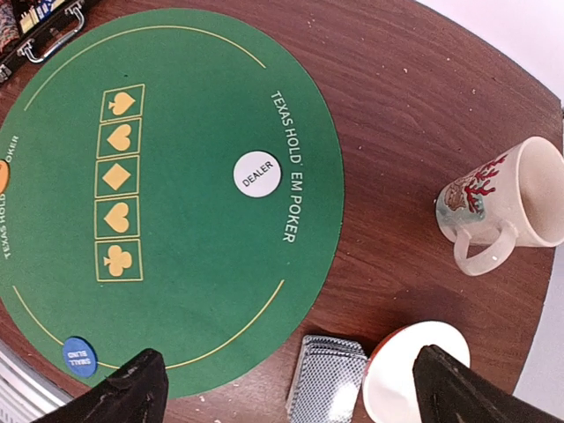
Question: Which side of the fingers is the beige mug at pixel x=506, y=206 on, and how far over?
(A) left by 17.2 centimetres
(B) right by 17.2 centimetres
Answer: B

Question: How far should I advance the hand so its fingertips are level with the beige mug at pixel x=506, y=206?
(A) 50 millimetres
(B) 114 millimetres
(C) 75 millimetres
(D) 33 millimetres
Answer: B

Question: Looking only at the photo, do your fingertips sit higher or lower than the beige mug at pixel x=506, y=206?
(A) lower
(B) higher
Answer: A

